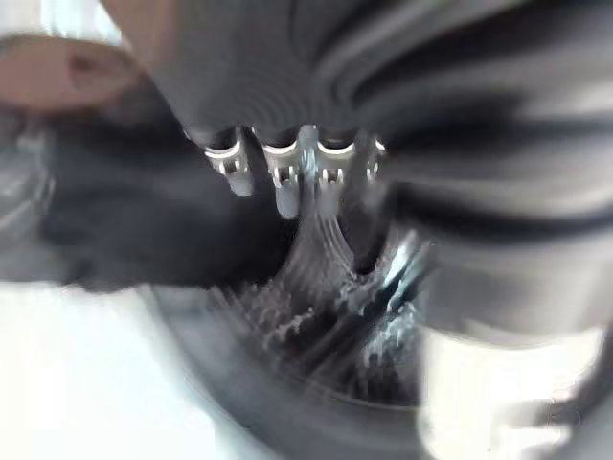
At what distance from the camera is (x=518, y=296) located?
7.8 centimetres

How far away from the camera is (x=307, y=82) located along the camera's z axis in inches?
2.71

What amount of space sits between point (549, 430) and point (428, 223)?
7.7 centimetres

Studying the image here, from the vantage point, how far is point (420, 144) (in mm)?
64

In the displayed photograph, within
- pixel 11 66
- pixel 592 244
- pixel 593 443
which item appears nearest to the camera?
pixel 592 244

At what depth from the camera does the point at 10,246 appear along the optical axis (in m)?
0.188

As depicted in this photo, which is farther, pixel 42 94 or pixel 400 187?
pixel 42 94

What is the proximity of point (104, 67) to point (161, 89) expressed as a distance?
0.140 metres

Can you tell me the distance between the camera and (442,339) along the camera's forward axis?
0.342 ft

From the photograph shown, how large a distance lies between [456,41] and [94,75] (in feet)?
0.667

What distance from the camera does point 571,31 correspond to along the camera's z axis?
0.038 m

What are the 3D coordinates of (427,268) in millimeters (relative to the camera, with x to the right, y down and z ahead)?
(37, 7, 96)

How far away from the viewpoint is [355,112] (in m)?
0.074

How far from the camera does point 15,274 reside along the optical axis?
0.199 m

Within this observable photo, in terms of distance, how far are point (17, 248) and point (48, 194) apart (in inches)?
1.70

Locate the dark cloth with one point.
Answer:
(144, 219)

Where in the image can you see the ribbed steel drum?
(326,315)

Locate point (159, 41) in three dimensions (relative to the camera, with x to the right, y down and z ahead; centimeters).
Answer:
(-3.2, -4.4, 6.3)
